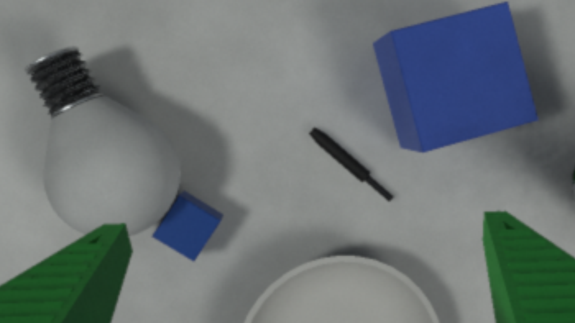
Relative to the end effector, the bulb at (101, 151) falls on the left.
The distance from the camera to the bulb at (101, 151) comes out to 31.6 cm.
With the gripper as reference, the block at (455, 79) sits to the right.
